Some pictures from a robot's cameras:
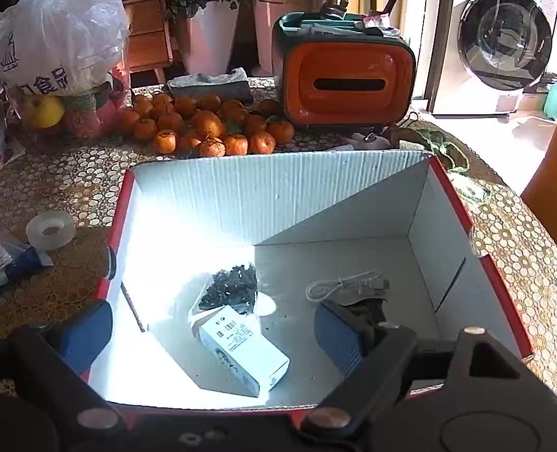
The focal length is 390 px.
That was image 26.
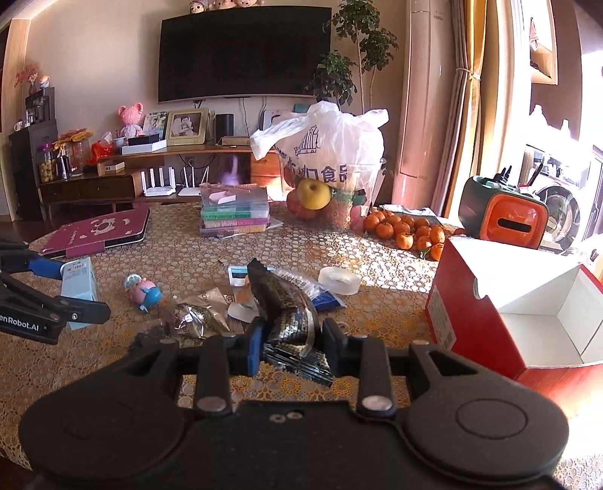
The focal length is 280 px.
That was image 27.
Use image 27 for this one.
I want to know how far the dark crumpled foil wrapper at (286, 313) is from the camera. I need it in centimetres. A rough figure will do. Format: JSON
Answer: {"result_cm": 13}
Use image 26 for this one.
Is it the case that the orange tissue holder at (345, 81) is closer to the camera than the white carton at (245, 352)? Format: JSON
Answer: {"result": false}
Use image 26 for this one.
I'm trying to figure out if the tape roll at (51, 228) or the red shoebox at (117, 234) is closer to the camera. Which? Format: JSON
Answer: {"result": "red shoebox"}
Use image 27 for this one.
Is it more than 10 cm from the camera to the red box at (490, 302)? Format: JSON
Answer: {"result": true}
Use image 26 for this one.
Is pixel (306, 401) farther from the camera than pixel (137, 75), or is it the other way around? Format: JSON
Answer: {"result": "pixel (137, 75)"}
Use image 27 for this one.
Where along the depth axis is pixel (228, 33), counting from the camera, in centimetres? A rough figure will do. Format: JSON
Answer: {"result_cm": 137}
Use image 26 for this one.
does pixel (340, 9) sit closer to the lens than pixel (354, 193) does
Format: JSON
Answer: {"result": false}
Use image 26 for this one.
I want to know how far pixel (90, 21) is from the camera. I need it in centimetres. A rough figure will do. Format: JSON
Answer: {"result_cm": 42}
